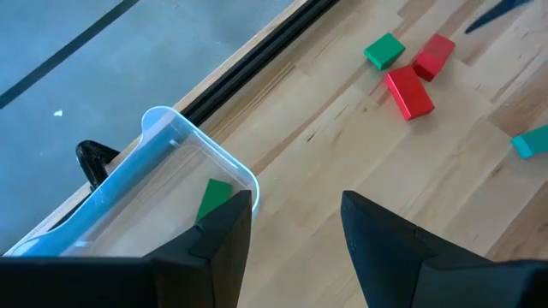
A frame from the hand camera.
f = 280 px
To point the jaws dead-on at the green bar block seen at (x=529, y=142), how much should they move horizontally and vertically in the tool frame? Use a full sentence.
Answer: Aligning the claw with the green bar block seen at (x=529, y=142) in the tool frame takes 0.258 m to the right and 0.029 m down.
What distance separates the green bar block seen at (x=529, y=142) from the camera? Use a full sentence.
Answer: The image puts the green bar block seen at (x=529, y=142) at a depth of 0.290 m.
